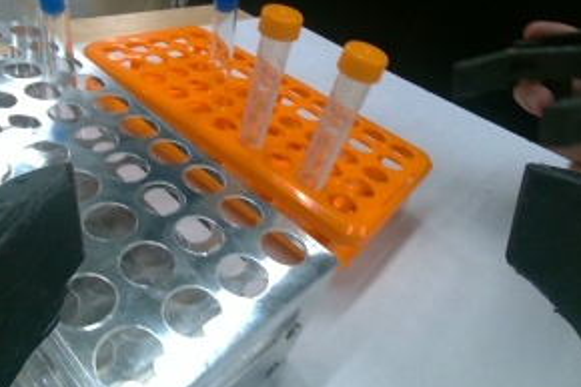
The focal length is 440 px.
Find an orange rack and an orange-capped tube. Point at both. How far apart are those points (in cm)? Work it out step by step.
Orange rack: pixel (155, 63), depth: about 33.1 cm
Orange-capped tube: pixel (361, 65), depth: about 19.4 cm
Difference across the image: about 12.6 cm
Depth difference = 33.1 - 19.4 = 13.7 cm
Distance = sqrt(difference across the image^2 + depth difference^2) = sqrt(12.6^2 + 13.7^2) = 18.6 cm
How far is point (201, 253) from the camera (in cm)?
15.6
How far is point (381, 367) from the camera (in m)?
0.220
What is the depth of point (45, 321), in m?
0.076
